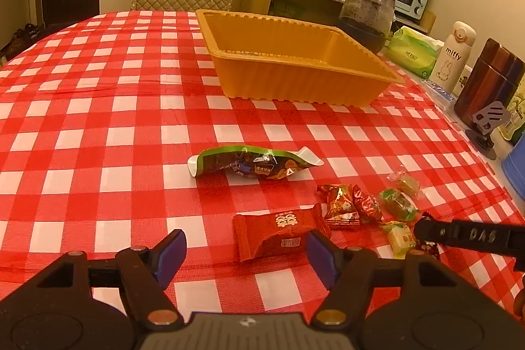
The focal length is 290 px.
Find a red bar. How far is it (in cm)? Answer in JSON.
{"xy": [280, 235], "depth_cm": 18.7}
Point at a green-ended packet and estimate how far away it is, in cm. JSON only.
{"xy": [251, 166], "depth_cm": 24.1}
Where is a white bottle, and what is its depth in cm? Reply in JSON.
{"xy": [455, 52], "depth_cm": 47.9}
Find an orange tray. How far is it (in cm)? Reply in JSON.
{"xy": [305, 83], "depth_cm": 33.8}
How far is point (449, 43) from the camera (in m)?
0.485
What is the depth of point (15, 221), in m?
0.173
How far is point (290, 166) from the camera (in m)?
0.252
